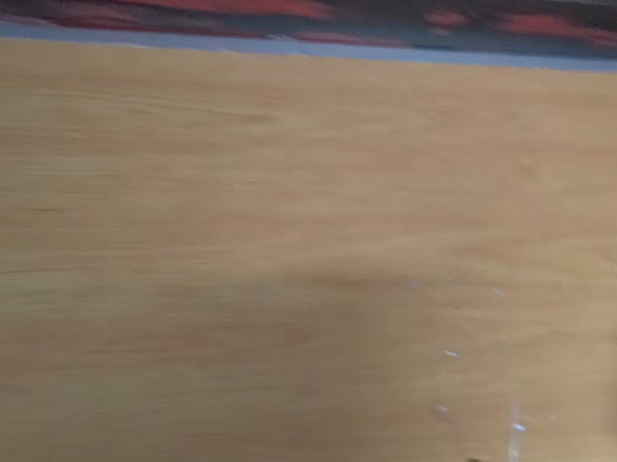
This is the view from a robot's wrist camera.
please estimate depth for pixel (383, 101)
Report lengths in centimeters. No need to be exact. It's about 40 centimeters away.
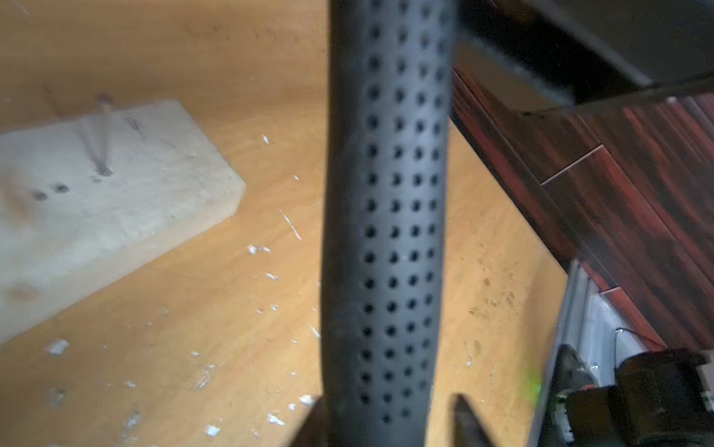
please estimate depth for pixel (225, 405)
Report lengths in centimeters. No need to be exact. It's about 21 centimeters away.
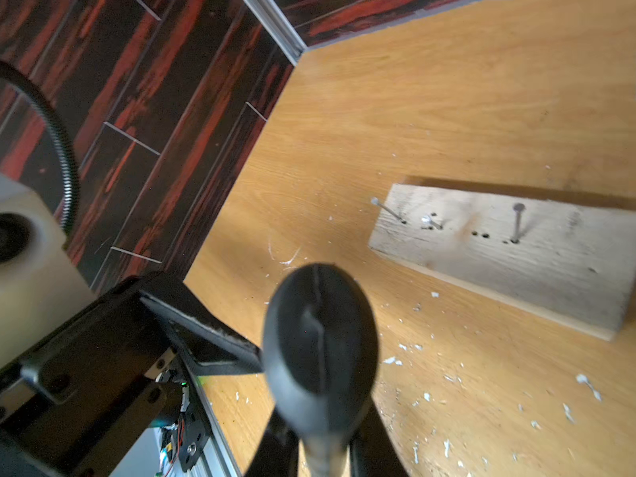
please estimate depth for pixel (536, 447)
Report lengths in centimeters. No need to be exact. It's about 20 centimeters away.
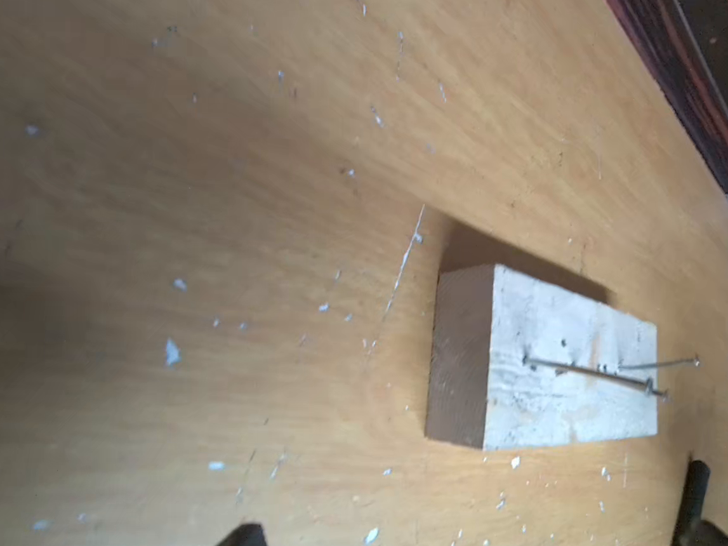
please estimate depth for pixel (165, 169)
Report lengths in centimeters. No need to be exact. It's about 16 centimeters away.
